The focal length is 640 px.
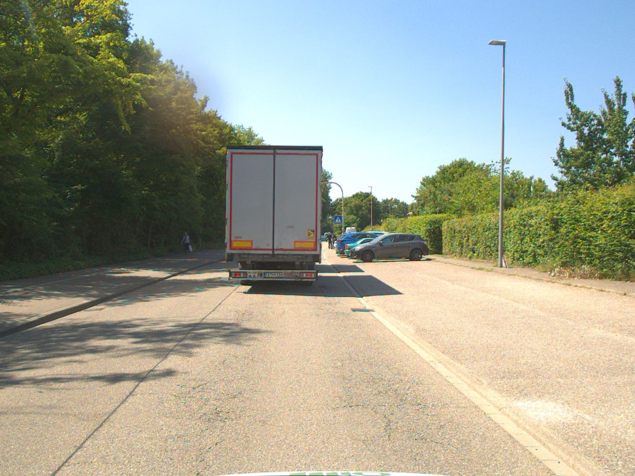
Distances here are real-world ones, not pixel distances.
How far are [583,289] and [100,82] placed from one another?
616 inches

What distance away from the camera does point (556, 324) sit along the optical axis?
1073 centimetres

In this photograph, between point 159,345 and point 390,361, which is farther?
point 159,345

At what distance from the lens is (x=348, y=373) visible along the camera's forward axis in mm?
7183

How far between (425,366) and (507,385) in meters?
1.27

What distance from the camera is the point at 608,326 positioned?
1024cm

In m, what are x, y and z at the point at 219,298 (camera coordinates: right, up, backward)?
(-2.42, -1.43, -15.81)

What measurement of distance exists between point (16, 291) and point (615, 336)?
14.1 metres

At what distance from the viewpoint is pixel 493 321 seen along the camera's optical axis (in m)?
11.3

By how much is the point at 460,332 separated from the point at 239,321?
3775mm

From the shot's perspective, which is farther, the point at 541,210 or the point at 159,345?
the point at 541,210

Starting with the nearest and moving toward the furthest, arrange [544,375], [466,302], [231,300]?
[544,375], [466,302], [231,300]

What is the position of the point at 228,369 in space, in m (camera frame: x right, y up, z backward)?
(-0.99, -1.40, -7.13)

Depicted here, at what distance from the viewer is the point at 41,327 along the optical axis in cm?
1145

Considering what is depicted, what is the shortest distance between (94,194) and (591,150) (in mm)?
21892

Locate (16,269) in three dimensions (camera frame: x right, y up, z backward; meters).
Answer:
(-9.70, -0.98, -20.48)

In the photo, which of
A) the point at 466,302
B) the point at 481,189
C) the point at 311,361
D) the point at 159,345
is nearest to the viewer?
the point at 311,361

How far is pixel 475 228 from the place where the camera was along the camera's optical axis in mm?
32030

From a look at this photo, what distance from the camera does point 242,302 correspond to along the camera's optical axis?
14.9 meters

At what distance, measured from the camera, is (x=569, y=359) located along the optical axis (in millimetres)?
7799

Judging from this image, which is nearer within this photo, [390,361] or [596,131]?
[390,361]

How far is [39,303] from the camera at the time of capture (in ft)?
46.5

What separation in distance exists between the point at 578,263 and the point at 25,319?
1574 centimetres
